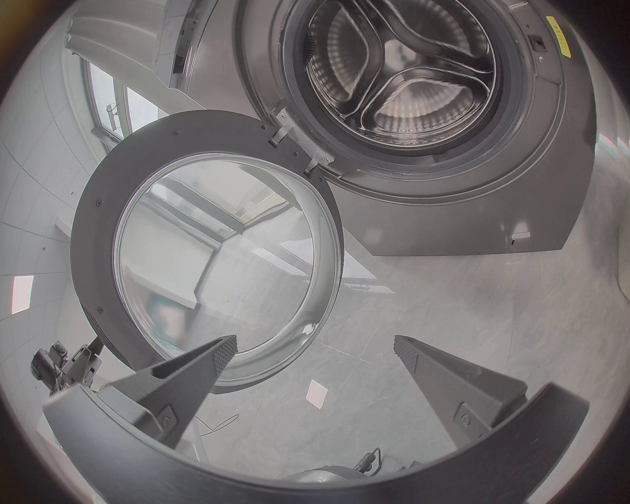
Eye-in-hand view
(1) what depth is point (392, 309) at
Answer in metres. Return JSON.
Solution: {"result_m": 0.482}
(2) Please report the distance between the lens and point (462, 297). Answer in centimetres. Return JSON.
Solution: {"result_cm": 35.1}
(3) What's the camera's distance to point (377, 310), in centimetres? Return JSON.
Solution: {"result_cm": 51.5}
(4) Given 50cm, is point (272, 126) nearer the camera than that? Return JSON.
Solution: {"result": true}
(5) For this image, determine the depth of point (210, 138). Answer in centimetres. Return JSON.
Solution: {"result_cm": 17.9}
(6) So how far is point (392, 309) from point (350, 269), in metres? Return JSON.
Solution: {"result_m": 0.247}
